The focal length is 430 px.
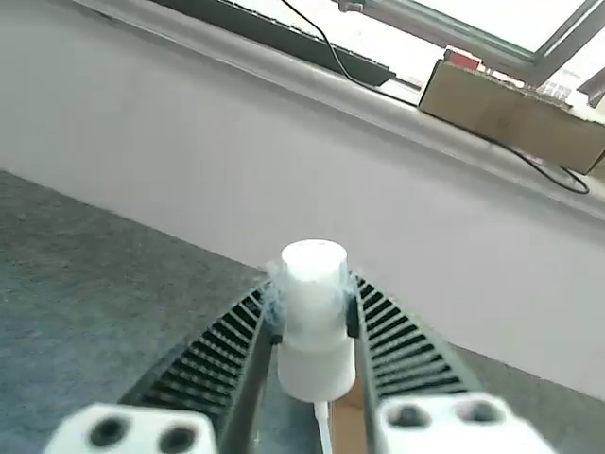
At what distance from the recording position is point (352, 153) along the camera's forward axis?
1.821 ft

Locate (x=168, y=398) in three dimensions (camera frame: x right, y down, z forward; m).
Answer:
(-0.027, 0.035, 0.088)

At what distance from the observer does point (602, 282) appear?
0.57 metres

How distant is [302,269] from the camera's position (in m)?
0.12

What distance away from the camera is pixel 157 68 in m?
0.55

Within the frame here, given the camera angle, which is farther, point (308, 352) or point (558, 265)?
point (558, 265)

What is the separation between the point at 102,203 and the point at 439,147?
1.585 ft

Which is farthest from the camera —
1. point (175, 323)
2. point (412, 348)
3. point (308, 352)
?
point (175, 323)

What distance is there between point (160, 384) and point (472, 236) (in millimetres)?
547

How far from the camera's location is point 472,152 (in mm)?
528

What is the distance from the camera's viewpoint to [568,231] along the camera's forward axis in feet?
1.81

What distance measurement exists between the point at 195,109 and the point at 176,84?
0.124 ft

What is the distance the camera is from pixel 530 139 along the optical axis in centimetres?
52.2

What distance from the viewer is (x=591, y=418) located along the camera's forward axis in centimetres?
58.9

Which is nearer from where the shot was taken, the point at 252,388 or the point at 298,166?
the point at 252,388

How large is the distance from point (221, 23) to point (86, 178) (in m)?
0.29

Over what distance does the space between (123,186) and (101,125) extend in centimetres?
8.9

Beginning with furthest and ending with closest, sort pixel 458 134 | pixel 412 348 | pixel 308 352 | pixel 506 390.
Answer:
1. pixel 506 390
2. pixel 458 134
3. pixel 308 352
4. pixel 412 348

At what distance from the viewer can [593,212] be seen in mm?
534

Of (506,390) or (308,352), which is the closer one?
(308,352)

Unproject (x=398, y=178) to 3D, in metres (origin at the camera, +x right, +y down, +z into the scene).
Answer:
(0.127, -0.062, 0.558)

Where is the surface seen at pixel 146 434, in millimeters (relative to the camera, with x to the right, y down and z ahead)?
(-27, 36, 74)

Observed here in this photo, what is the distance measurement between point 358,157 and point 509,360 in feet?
1.25
